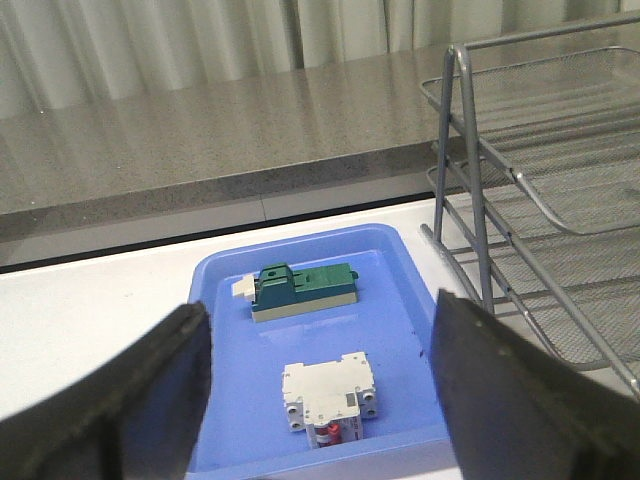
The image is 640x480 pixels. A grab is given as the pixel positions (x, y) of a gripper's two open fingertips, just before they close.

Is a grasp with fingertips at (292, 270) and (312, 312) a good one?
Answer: Yes

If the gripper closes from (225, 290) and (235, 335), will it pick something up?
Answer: No

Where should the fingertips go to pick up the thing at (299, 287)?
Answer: [[310, 266], [310, 313]]

